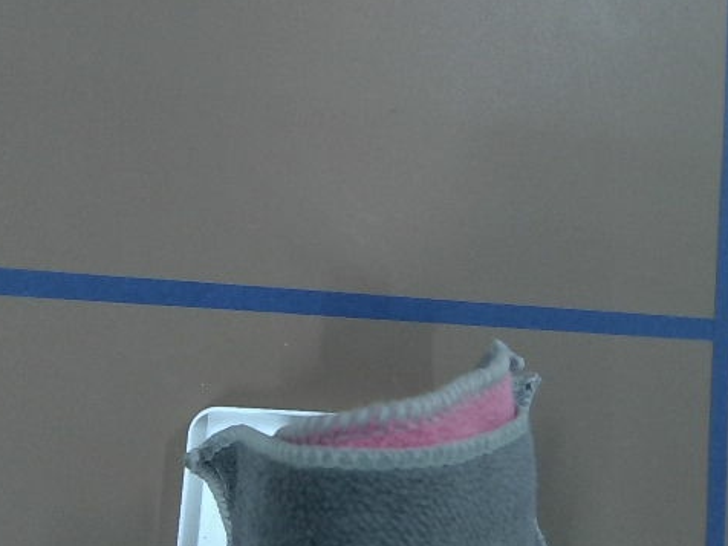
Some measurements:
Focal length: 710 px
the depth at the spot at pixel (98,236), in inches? Roughly 10.5 inches.
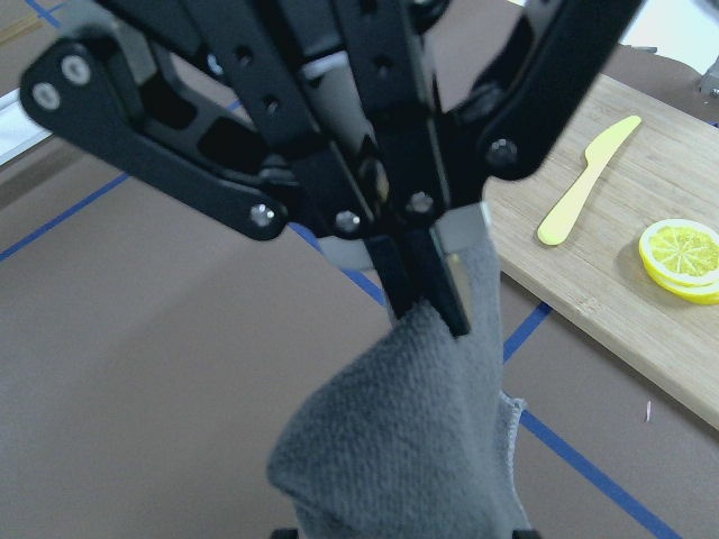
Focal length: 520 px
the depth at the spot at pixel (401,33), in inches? Roughly 3.4 inches.
